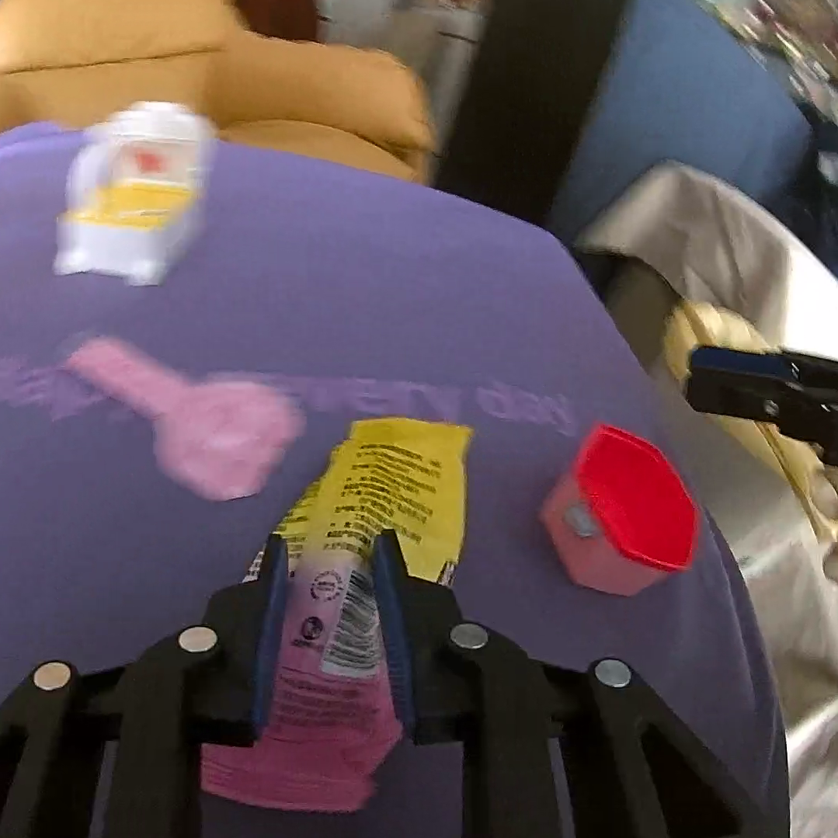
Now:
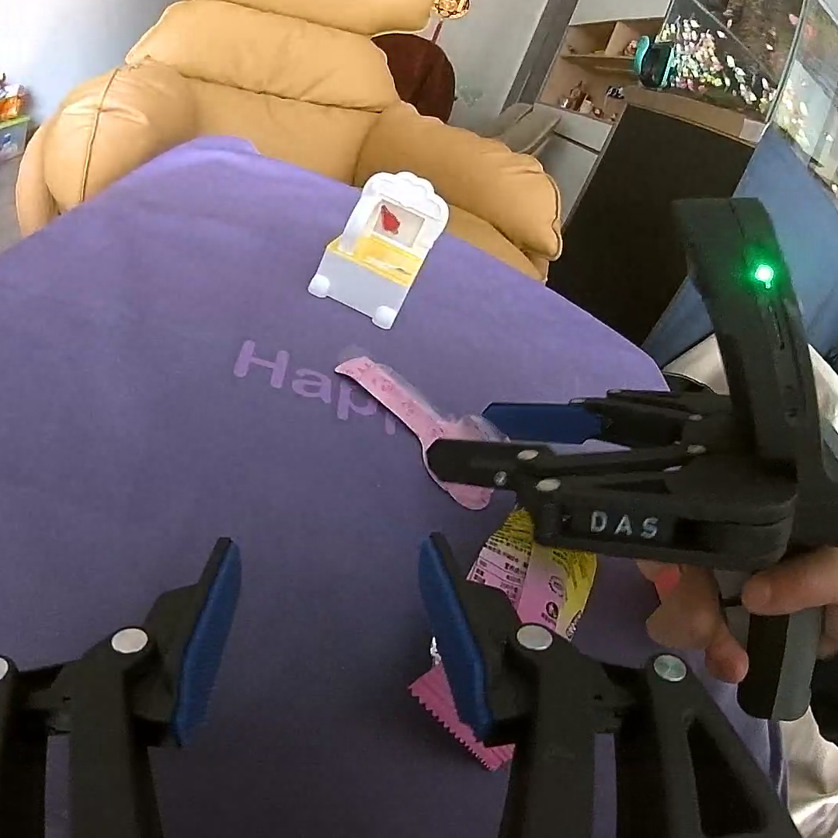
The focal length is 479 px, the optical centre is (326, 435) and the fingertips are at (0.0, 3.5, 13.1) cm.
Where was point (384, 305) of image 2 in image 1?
[140, 260]
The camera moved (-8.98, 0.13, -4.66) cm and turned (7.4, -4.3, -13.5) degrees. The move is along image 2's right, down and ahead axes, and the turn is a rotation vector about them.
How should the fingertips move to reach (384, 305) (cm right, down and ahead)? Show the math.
In image 1: (140, 260)
Lens distortion: too large to triangulate
Estimated depth ≈ 27.4 cm
Right of the camera ≈ 3.4 cm
Down from the camera ≈ -7.7 cm
From the fingertips = (right, down, depth) - fingertips = (3.4, -7.7, 27.4) - (0.0, 3.5, 13.1) = (3.4, -11.2, 14.3) cm
Is that point where the fingertips would close? no
